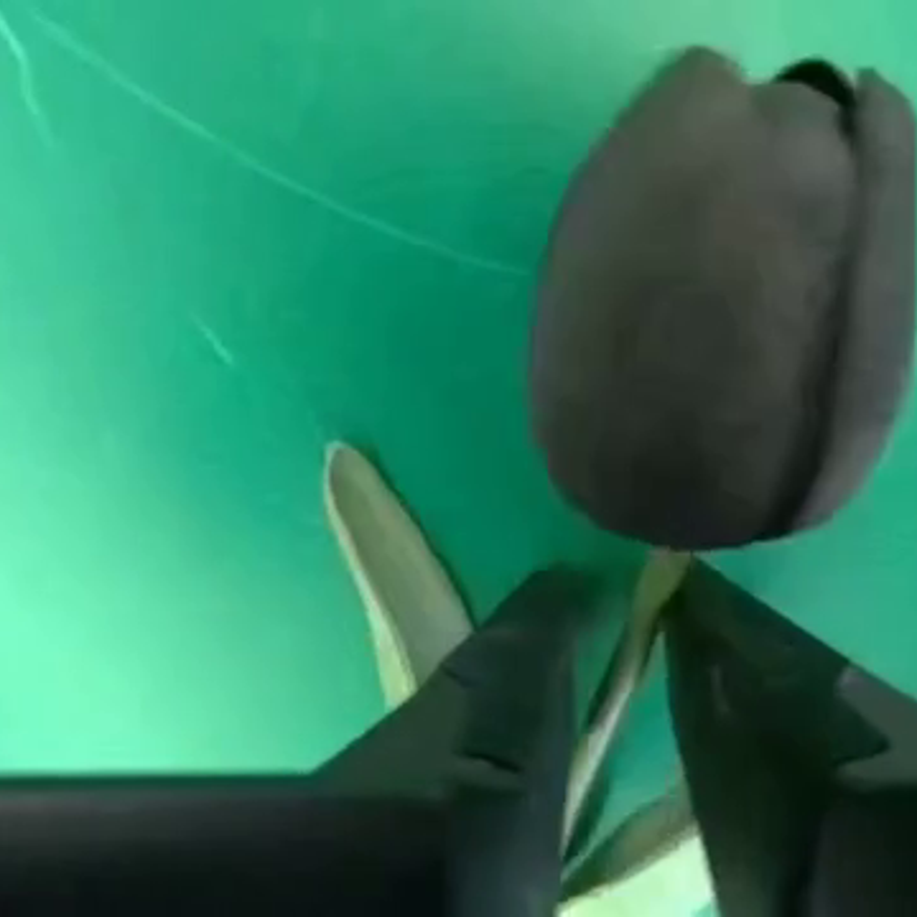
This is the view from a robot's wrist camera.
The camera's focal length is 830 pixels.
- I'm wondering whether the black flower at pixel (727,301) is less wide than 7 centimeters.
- yep
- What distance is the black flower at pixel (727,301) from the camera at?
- roughly 7.3 centimeters
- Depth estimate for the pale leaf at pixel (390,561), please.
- roughly 9.3 centimeters
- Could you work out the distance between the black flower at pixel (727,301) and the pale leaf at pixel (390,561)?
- roughly 4.6 centimeters
